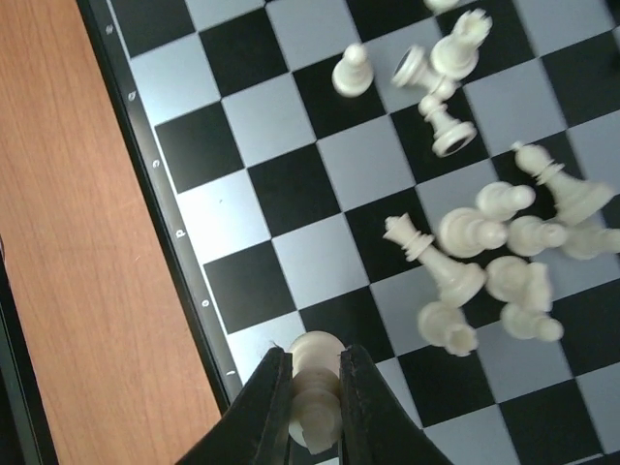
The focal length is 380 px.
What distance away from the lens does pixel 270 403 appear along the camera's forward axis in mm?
64

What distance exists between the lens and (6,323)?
0.184 m

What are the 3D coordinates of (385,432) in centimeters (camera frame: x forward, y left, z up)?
(5.5, -1.1, -2.9)

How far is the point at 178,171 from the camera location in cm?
16.2

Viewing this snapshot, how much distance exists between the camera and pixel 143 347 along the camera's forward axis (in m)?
0.179

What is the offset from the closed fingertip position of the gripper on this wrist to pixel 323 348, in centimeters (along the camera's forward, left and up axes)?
(0.6, -0.2, 0.3)

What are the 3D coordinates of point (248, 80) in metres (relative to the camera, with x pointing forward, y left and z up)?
(0.160, 0.026, 0.064)

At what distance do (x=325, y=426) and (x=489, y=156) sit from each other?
126mm

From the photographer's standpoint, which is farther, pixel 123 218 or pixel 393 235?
pixel 123 218

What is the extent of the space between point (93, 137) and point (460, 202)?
17.1 cm

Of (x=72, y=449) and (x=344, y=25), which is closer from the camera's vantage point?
(x=344, y=25)

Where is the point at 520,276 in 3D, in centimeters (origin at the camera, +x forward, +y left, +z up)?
(13.6, -7.6, -1.6)

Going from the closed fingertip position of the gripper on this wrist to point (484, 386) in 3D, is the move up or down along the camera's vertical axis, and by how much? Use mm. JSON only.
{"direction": "down", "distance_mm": 29}

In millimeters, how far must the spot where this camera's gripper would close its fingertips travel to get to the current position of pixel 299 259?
67

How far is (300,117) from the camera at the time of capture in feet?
0.520

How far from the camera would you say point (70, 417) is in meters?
0.181

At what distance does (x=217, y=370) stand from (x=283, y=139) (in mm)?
101

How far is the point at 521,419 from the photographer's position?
15.2 centimetres

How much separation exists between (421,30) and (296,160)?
0.245ft

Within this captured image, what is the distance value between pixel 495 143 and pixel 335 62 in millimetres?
74

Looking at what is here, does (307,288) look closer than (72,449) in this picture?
Yes

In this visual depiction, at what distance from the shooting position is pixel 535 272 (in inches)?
5.03

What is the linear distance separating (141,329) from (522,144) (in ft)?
0.613

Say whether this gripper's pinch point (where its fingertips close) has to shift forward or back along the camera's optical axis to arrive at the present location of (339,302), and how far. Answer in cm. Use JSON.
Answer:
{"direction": "forward", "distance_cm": 6.1}

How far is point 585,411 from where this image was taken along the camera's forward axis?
5.92 inches
